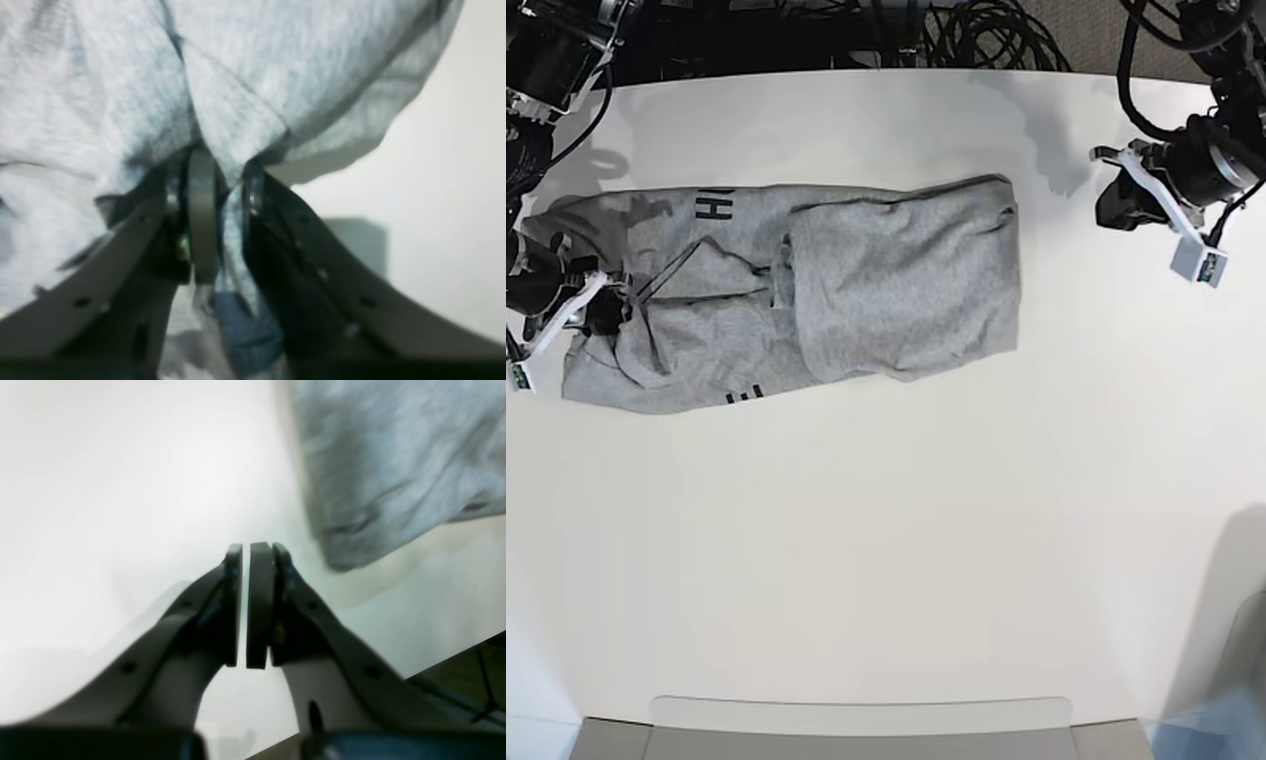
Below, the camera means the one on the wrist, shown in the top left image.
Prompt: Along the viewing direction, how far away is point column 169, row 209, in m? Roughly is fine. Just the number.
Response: 0.09

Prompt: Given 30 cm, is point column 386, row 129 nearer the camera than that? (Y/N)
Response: Y

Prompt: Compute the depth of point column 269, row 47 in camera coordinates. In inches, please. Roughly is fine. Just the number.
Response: 4

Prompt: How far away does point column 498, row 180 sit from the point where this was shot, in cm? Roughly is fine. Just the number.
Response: 13

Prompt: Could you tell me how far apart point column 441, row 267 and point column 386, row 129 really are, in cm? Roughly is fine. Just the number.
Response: 6

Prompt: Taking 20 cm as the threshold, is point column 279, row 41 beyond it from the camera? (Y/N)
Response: N

